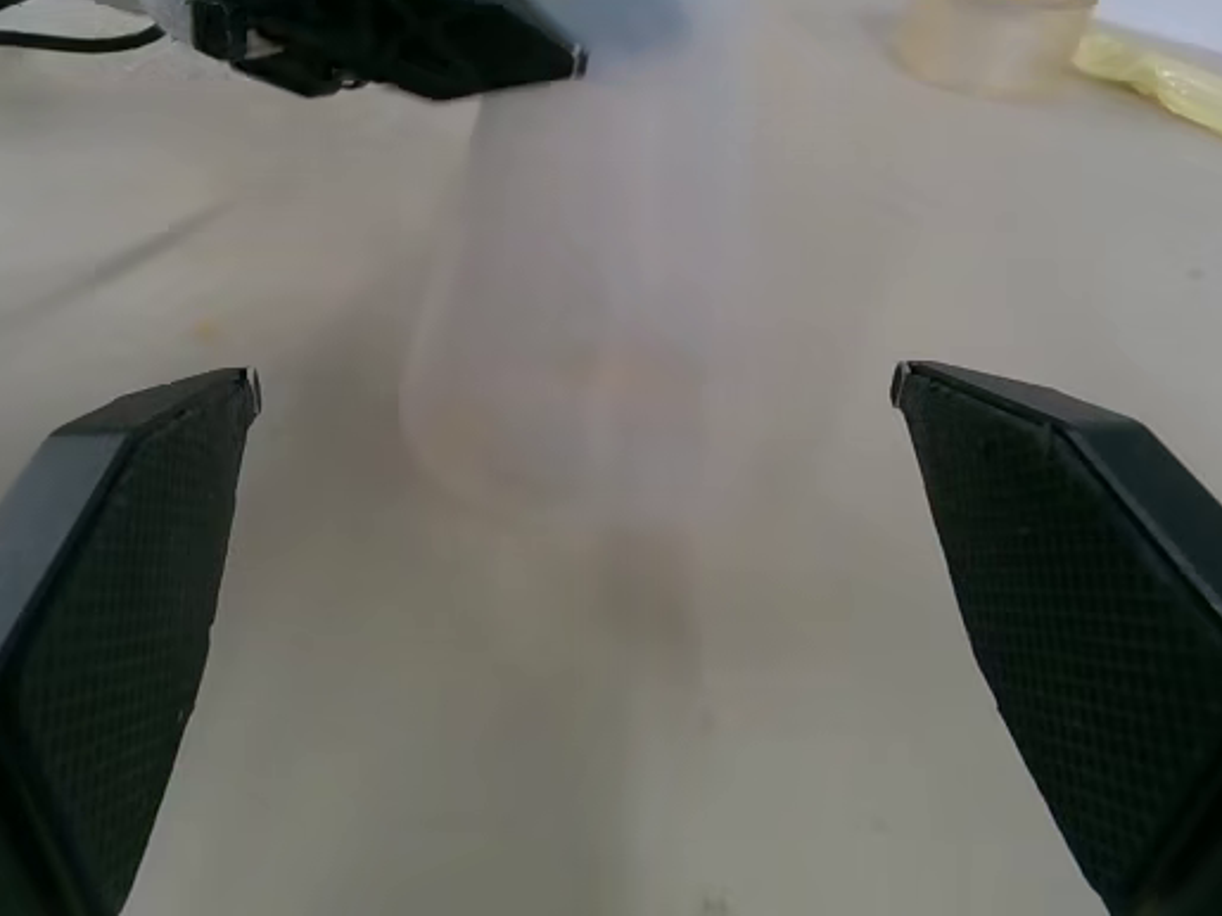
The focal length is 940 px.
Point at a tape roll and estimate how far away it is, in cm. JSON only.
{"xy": [990, 27], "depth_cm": 48.4}
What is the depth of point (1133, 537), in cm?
6.5
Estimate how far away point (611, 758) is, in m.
0.170
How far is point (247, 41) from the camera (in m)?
0.196
